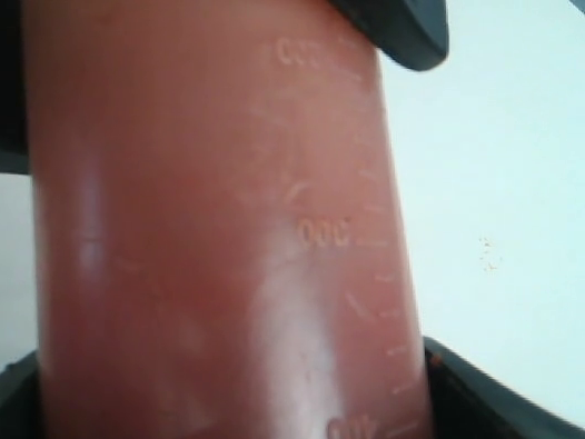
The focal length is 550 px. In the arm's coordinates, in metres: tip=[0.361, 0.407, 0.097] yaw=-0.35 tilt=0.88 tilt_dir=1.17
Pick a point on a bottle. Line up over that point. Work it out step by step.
Bottle: pixel (219, 289)
Going straight down, the gripper lands at: (235, 397)
Gap right in the picture ≈ -0.008 m
Gap up in the picture ≈ 0.000 m
Picture right, in the arm's axes = (cos(yaw), sin(yaw)) = (cos(-0.35), sin(-0.35)) = (0.939, -0.343)
Picture up, in the arm's axes = (-sin(yaw), cos(yaw)) = (0.343, 0.939)
Move = gap right × picture right + gap up × picture up = -0.008 × (0.939, -0.343) + 0.000 × (0.343, 0.939) = (-0.008, 0.003) m
New position = tip + move = (0.361, 0.407) + (-0.008, 0.003) = (0.353, 0.410) m
Length of the move = √((-0.008)² + 0.003²) = 0.009 m
Lined up before moving (within 0.02 m)? 0.009 < 0.02, so yes
